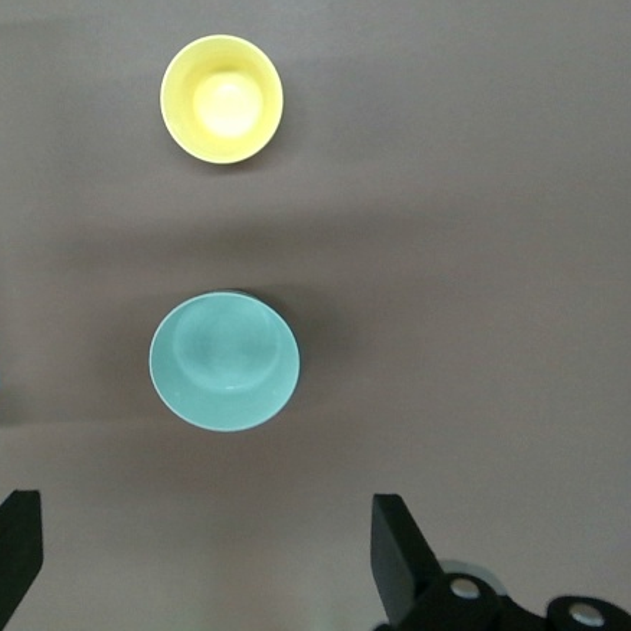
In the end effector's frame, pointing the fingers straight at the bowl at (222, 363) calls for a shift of 0.4 in to the left and 1.2 in down.
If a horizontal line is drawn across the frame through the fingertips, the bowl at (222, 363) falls above it.
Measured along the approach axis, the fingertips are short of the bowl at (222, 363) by 12.9 in.
